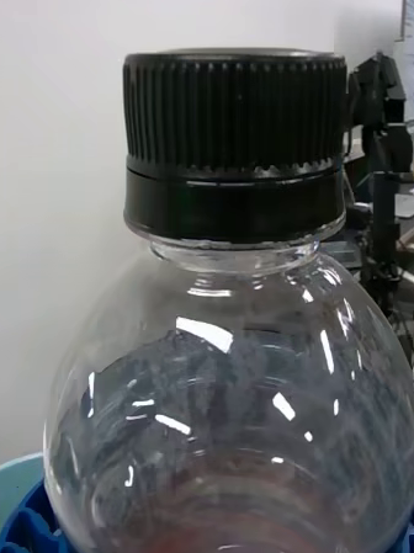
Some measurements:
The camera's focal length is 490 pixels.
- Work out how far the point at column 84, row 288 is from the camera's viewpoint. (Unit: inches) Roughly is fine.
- Depth: 66in.
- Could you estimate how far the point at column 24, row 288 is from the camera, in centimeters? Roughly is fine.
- 152cm or so.
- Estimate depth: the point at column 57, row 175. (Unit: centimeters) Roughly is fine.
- It's about 154cm away.
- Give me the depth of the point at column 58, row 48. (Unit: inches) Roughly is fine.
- Close to 58in.
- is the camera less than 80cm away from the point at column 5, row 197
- no
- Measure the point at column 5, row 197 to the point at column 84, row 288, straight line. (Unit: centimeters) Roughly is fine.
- Estimated: 40cm.
